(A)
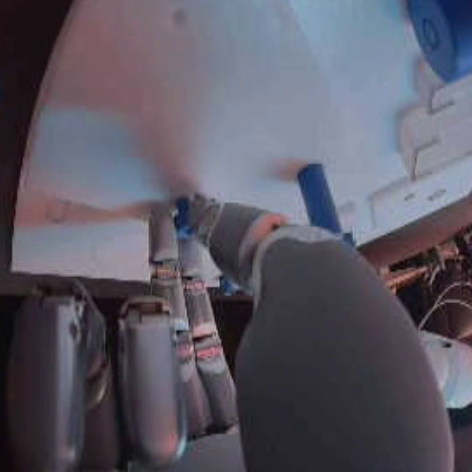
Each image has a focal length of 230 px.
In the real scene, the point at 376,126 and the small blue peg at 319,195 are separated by 5.6 centimeters, point to point.
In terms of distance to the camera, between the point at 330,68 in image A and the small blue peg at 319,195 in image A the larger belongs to the small blue peg at 319,195 in image A.
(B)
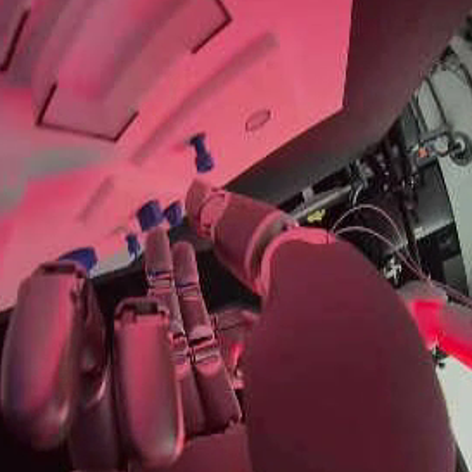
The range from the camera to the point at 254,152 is 25.4 centimeters.
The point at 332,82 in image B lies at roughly 18.5 centimeters from the camera.
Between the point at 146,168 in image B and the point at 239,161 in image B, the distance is 11.4 centimeters.
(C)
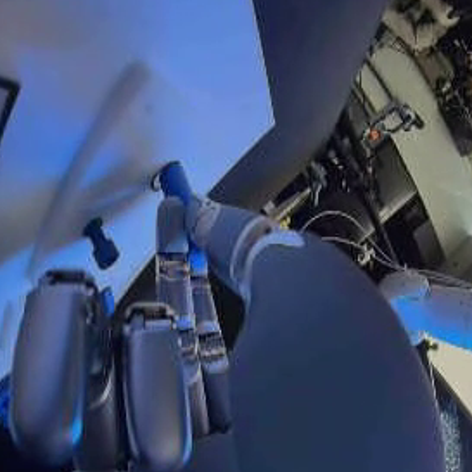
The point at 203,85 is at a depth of 11.4 centimeters.
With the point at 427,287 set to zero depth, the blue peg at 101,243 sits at -24.6 centimeters.
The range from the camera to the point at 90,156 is 8.8 centimeters.
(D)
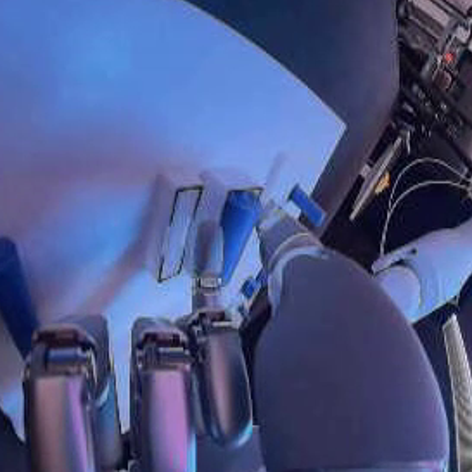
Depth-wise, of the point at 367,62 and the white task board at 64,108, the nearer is the white task board at 64,108.
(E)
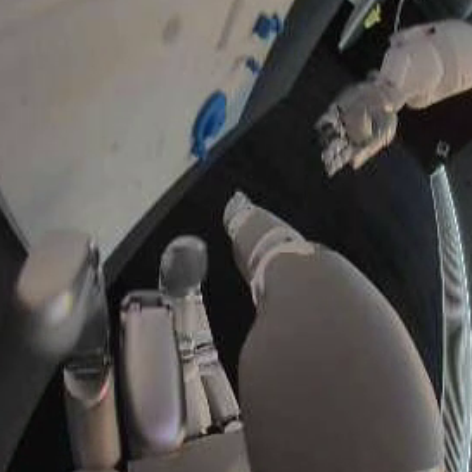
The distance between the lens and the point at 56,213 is 14.0 centimeters.
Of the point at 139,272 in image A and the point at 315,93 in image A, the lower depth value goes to the point at 315,93 in image A.
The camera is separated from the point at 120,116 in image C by 8.9 centimeters.
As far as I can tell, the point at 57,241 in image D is 8.7 centimeters from the camera.
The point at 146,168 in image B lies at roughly 16.8 centimeters from the camera.
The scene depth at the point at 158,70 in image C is 8.7 centimeters.
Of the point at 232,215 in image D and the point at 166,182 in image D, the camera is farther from the point at 232,215 in image D.
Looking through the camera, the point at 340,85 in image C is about 25.7 centimeters away.
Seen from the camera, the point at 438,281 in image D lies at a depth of 31.4 centimeters.
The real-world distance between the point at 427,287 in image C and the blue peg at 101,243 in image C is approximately 52.0 centimeters.
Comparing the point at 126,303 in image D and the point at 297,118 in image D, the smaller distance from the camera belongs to the point at 126,303 in image D.
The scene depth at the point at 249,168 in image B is 30.0 centimeters.
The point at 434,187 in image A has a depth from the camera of 19.9 centimeters.
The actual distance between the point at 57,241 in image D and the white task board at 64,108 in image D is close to 4.6 centimeters.
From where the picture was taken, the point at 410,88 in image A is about 10.3 centimeters away.
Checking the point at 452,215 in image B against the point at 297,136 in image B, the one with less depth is the point at 297,136 in image B.
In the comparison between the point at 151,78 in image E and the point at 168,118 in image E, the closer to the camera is the point at 151,78 in image E.
